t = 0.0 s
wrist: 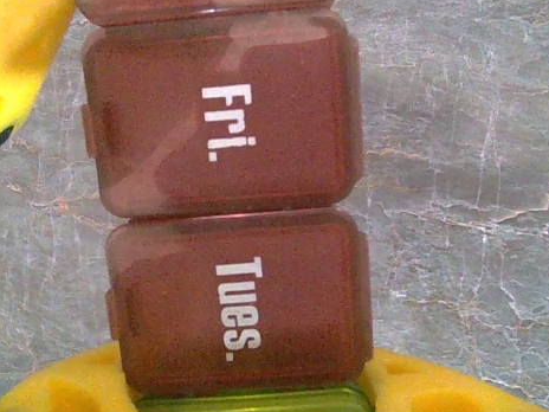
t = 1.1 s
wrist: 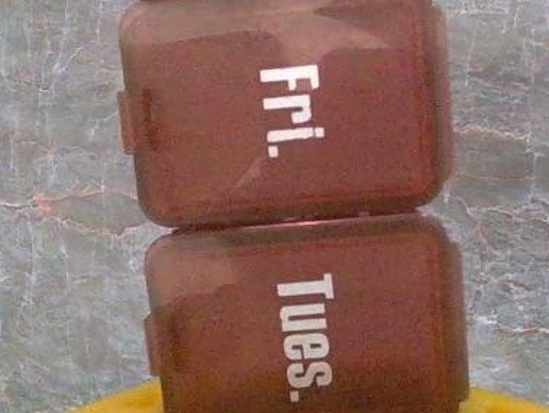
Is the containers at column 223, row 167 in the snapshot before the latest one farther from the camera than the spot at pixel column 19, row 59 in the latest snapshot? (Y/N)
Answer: N
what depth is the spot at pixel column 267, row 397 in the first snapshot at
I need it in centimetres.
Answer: 7.2 cm
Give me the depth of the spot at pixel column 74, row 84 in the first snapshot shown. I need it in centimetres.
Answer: 24.6 cm
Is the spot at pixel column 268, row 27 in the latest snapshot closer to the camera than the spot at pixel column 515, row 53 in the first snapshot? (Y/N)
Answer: Y
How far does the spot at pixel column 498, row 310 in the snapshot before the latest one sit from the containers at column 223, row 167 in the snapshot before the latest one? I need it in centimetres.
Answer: 13.1 cm
